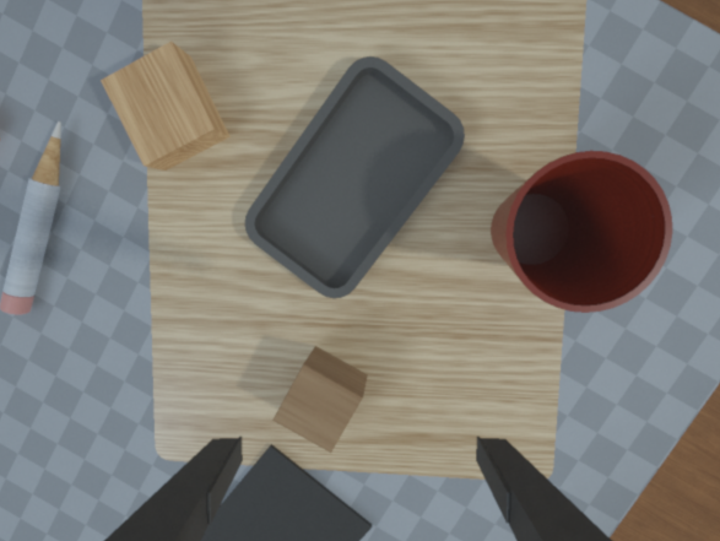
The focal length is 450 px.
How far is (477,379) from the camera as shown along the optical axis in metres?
0.296

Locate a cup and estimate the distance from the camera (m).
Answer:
(585, 231), 0.257 m

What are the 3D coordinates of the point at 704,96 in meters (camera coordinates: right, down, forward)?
(0.205, -0.103, 0.266)

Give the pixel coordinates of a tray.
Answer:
(353, 177)

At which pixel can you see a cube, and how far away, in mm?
[321, 399], 265 mm

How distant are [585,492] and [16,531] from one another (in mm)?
405

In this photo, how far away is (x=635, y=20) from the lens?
265 mm

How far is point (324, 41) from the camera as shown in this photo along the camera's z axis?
0.923ft

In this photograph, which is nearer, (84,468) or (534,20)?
(534,20)

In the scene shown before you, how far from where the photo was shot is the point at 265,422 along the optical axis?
31.2 cm

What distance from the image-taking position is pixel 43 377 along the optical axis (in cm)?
32.2

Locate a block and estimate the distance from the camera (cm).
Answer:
(164, 107), 26.8 cm

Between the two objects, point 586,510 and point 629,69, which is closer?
point 629,69

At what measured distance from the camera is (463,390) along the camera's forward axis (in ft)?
0.976

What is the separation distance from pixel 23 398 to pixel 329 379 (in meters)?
0.230

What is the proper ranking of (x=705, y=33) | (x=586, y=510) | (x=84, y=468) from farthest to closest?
(x=84, y=468)
(x=586, y=510)
(x=705, y=33)

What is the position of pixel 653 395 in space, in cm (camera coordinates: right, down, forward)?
(18.7, 8.0, 28.8)

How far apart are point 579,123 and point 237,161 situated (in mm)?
214

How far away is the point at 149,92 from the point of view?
26.8cm

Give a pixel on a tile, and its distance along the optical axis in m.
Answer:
(283, 518), 0.314 m

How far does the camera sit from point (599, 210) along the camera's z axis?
240mm

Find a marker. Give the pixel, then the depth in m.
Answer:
(33, 231), 0.295 m

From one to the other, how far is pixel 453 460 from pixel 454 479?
13 millimetres
